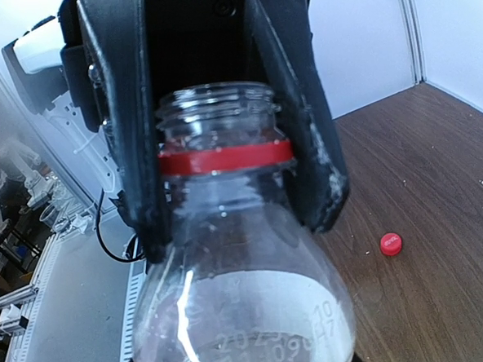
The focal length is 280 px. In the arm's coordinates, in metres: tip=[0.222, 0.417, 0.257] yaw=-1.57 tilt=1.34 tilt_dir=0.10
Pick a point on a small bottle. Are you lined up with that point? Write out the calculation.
Small bottle: pixel (244, 315)
Spot straight below the gripper: (244, 340)
Gap right in the picture ≈ 0.016 m
Gap up in the picture ≈ -0.011 m (measured parallel to the ground, though from here the point appears above the landing spot)
Picture right, in the arm's axes = (cos(yaw), sin(yaw)) = (cos(-1.57), sin(-1.57)) = (0.001, -1.000)
Picture up, in the arm's axes = (-sin(yaw), cos(yaw)) = (1.000, 0.001)
Move = gap right · picture right + gap up · picture up = 0.016 · (0.001, -1.000) + (-0.011) · (1.000, 0.001) = (-0.011, -0.016) m
New position = tip + move = (0.222, 0.417) + (-0.011, -0.016) = (0.211, 0.401) m
Length of the move = √((-0.011)² + (-0.016)²) = 0.019 m
Lined up (within 0.02 m)? 0.019 < 0.02, so yes
